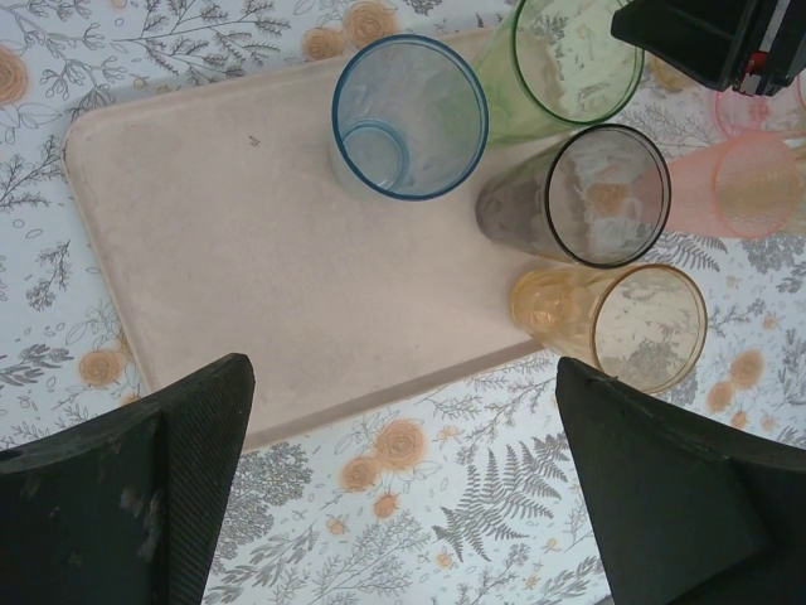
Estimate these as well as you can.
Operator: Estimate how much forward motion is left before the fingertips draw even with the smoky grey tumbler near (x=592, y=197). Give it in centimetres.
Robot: 16.5 cm.
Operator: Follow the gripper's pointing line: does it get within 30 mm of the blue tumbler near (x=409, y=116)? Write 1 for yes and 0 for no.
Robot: 0
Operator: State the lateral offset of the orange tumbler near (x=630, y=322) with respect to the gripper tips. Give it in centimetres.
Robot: Right 14.3 cm.
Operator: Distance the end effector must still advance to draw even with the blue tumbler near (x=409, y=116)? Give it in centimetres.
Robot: 24.6 cm.
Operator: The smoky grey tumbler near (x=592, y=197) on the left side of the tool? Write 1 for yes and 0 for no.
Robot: 0
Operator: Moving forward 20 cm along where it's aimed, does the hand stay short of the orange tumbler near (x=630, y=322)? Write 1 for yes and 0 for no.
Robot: 0
